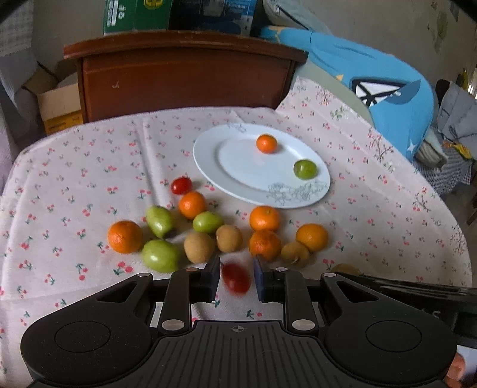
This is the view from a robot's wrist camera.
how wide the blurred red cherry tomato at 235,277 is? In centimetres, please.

The true width of the blurred red cherry tomato at 235,277 is 2.4 centimetres.

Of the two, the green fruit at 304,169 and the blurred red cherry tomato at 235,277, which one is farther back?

Ranking the green fruit at 304,169 and the blurred red cherry tomato at 235,277 by depth, the farther comes out as the green fruit.

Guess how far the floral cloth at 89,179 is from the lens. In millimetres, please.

The floral cloth at 89,179 lies at roughly 242 millimetres from the camera.

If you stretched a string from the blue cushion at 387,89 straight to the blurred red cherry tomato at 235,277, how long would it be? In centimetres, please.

The vector from the blue cushion at 387,89 to the blurred red cherry tomato at 235,277 has a length of 36.9 centimetres.

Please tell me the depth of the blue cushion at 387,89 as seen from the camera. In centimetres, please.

From the viewpoint of this photo, the blue cushion at 387,89 is 27.3 centimetres away.

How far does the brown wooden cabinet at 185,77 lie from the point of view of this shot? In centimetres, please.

In this image, the depth of the brown wooden cabinet at 185,77 is roughly 36.2 centimetres.

